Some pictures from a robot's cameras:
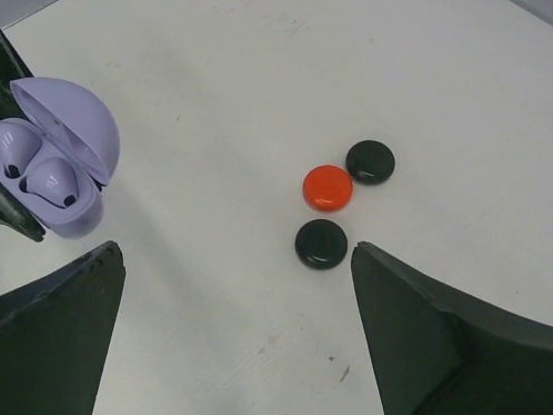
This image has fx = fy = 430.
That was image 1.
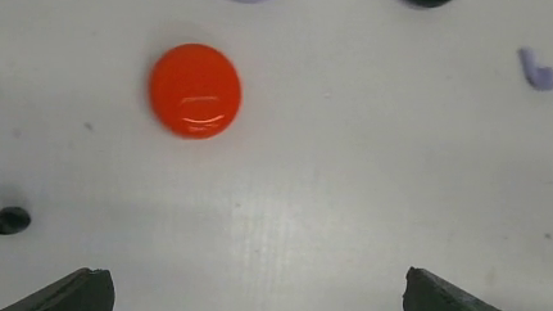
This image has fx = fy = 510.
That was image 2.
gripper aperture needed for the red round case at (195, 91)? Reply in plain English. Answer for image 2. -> Close to 5 centimeters.
